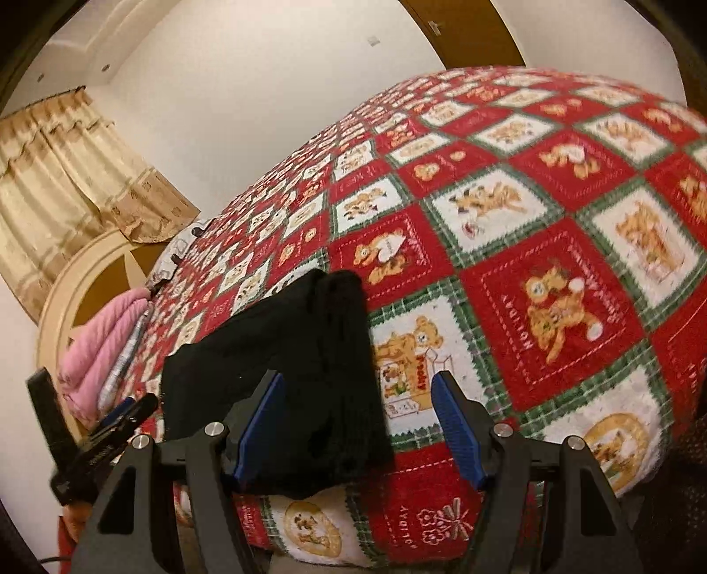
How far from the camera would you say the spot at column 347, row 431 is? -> About 136 millimetres.
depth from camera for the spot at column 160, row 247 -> About 1419 millimetres.
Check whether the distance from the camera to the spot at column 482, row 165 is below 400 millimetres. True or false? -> True.
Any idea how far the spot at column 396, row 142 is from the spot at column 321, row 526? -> About 503 millimetres.
